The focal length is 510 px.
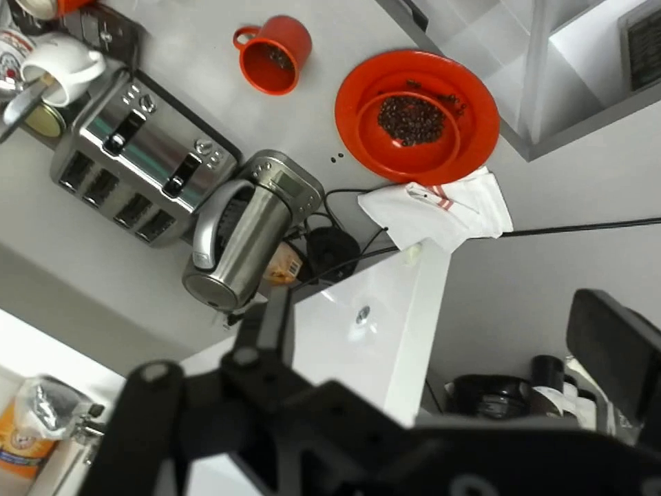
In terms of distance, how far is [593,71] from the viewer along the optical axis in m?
1.09

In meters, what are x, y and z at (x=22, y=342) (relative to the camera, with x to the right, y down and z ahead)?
(-0.388, 0.120, 0.640)

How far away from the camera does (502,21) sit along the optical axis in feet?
3.45

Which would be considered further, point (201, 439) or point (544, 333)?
point (544, 333)

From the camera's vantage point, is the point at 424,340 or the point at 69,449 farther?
the point at 69,449

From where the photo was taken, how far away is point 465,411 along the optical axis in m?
1.40

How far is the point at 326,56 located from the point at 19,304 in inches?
27.10

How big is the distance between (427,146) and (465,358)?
2.471 ft

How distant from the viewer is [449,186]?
88.7 cm

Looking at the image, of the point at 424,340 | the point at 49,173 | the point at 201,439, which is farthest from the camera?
the point at 49,173

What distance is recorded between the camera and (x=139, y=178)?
0.85m

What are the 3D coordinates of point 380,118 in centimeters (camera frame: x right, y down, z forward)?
(8.1, -21.0, 82.0)

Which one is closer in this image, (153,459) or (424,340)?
(153,459)

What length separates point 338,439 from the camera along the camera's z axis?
0.279 ft

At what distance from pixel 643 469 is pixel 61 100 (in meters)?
0.98

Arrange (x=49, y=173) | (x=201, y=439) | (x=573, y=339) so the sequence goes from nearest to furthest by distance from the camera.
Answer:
(x=201, y=439) → (x=573, y=339) → (x=49, y=173)

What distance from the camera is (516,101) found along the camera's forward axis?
94.6cm

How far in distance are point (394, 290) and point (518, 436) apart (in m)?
0.16

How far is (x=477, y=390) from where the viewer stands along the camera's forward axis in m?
1.40

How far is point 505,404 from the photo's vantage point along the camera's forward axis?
4.322ft

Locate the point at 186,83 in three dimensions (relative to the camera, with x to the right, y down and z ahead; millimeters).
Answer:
(-259, -295, 909)

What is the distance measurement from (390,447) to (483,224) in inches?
34.92
